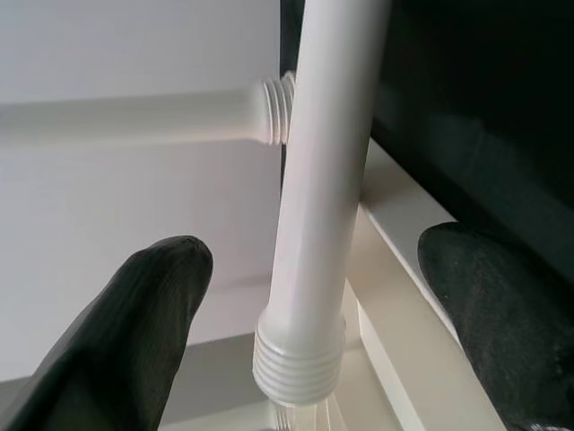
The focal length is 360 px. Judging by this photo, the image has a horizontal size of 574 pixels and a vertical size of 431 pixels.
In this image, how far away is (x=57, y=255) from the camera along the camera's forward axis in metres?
0.58

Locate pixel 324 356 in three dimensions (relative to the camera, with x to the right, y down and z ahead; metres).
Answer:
(0.013, 0.052, 0.130)

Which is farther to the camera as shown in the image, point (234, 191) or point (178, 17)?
point (234, 191)

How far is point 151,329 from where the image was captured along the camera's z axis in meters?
0.06

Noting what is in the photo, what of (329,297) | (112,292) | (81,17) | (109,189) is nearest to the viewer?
(112,292)

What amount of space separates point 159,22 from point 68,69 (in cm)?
12.1

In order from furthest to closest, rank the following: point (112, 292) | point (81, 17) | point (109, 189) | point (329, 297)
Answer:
point (109, 189) > point (81, 17) > point (329, 297) > point (112, 292)

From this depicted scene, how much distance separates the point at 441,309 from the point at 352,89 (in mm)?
64

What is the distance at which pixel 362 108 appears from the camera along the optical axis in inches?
4.15

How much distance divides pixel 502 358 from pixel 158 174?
1.682ft

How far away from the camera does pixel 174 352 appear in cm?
7.6

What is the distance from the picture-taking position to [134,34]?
407 mm

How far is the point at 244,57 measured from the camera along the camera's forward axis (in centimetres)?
43.8

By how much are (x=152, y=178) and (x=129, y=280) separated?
0.49 metres

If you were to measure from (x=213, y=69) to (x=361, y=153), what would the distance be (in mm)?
384

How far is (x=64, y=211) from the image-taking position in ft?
1.75

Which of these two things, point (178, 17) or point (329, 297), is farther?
point (178, 17)

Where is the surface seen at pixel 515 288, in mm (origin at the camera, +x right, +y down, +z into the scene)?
(41, 14, 65)

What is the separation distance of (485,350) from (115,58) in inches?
18.44

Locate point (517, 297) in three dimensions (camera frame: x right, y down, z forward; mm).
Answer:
(41, 15, 64)

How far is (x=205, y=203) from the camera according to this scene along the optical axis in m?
0.56

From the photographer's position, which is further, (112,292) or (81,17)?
(81,17)

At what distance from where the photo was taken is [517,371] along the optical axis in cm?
6.4
